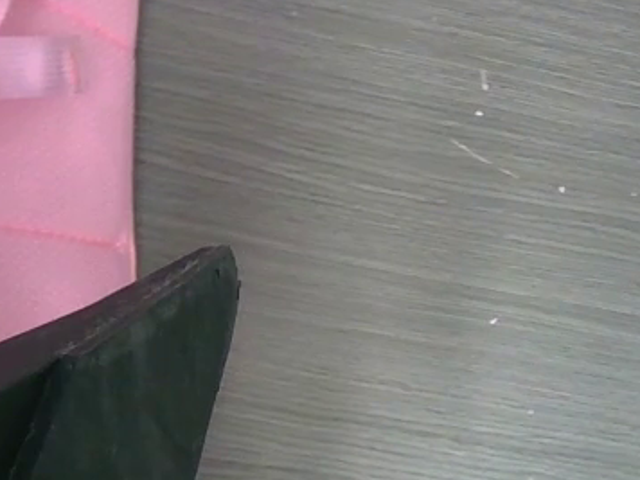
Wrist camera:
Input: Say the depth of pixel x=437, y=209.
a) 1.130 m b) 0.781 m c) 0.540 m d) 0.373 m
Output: d) 0.373 m
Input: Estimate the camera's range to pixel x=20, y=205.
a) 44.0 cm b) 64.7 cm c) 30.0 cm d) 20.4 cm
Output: c) 30.0 cm
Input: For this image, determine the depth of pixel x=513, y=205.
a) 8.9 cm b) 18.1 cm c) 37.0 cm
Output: c) 37.0 cm
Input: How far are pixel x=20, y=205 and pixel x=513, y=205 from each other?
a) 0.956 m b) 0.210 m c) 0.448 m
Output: b) 0.210 m
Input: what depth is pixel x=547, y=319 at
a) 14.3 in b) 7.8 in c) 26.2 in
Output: a) 14.3 in
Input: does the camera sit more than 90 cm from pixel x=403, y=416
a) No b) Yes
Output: a) No
